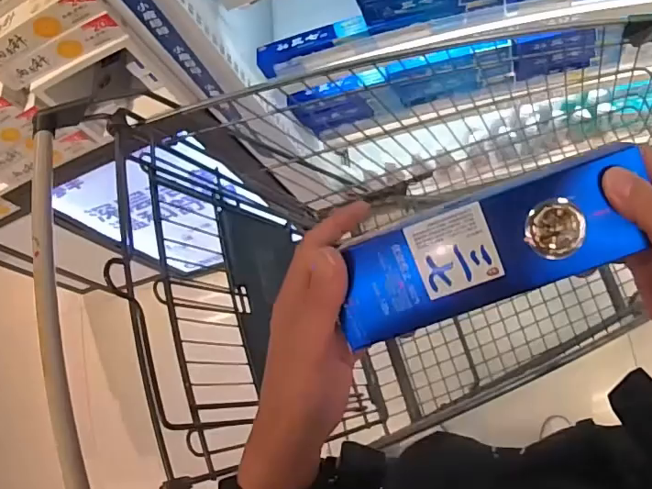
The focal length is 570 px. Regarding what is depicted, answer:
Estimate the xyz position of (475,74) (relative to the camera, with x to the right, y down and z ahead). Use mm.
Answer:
(278, -332, 1032)

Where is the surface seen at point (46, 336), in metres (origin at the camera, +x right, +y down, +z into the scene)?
(-0.295, 0.089, 0.529)

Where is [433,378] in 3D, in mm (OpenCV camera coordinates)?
(170, 217, 885)

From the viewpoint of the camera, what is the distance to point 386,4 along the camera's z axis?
818 millimetres

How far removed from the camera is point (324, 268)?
0.303m

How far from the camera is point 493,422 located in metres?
1.271

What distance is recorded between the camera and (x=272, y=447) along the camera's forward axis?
30.5 centimetres

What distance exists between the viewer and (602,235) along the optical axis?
27.3 cm

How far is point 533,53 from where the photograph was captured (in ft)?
3.163

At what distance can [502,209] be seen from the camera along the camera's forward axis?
0.279 metres

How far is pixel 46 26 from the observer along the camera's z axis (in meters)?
0.629

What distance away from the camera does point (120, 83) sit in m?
0.847
